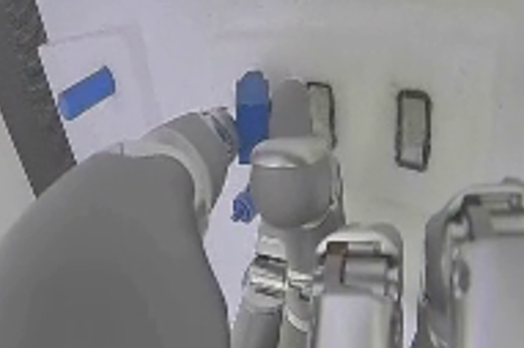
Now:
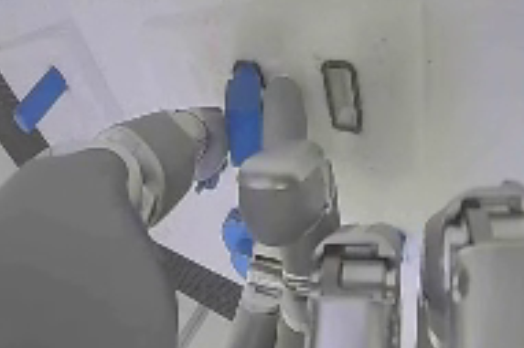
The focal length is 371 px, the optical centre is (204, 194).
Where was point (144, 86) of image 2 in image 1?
[199, 103]
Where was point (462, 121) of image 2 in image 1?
[520, 169]
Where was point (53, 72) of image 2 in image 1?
[103, 72]
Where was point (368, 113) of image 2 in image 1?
[436, 150]
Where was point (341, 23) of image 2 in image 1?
[421, 54]
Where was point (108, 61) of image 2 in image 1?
[166, 72]
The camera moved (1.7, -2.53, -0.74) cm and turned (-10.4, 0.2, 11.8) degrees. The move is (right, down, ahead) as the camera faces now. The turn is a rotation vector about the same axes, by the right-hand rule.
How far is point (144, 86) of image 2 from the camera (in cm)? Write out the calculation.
In image 1: (199, 103)
Lens distortion: too large to triangulate
Estimated depth ~ 19.1 cm
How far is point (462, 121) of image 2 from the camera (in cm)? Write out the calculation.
In image 1: (520, 169)
Lens distortion: too large to triangulate
Estimated depth ~ 9.5 cm
